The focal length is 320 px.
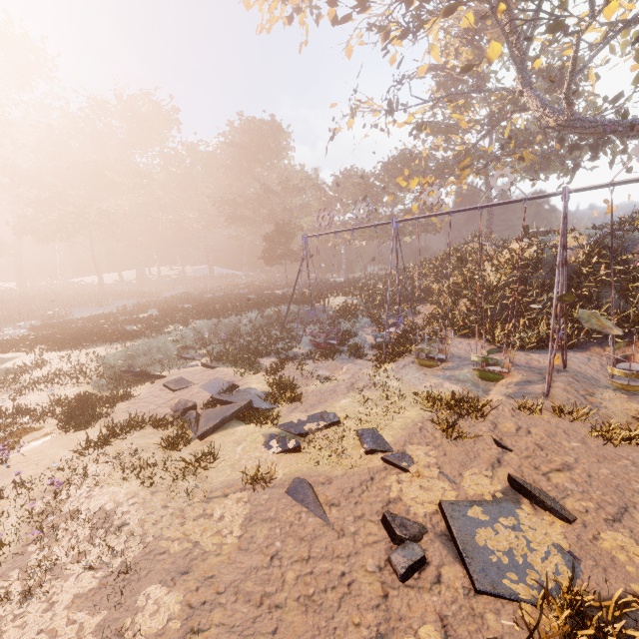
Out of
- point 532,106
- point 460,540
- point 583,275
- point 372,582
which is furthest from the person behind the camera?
point 532,106

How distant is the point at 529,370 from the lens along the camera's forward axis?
12445 mm

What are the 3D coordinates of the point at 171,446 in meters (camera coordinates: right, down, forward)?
(-4.02, 3.45, 8.66)

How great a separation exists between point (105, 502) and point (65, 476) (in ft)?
6.48

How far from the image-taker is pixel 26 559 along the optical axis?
213 inches

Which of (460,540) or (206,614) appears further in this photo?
(460,540)

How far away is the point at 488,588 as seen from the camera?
14.7 feet

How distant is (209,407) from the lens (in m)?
11.0

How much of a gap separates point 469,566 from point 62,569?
6428 millimetres

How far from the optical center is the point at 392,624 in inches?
168

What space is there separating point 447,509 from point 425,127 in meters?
26.6

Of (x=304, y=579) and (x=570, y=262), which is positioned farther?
(x=570, y=262)

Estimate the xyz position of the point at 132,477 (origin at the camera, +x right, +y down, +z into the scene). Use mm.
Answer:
(-4340, 3668, 7406)

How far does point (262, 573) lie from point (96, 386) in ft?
40.6

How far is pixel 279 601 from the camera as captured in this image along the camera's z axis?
184 inches

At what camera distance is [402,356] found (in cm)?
1457

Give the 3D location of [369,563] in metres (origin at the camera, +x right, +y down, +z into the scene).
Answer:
(0.81, 3.91, 5.12)

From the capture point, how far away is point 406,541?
5273 mm

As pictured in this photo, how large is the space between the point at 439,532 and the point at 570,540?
2016 mm

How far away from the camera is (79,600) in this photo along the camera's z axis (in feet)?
15.2

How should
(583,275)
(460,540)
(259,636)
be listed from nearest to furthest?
(259,636) < (460,540) < (583,275)

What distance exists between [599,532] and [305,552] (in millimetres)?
4882

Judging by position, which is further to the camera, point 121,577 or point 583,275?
point 583,275
